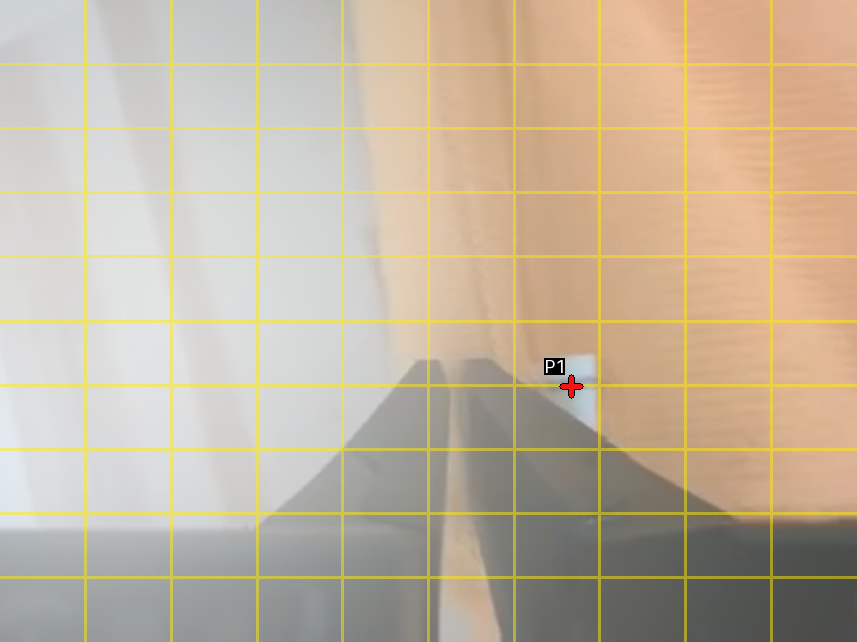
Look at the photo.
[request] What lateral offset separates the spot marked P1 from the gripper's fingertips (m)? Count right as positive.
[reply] +0.020
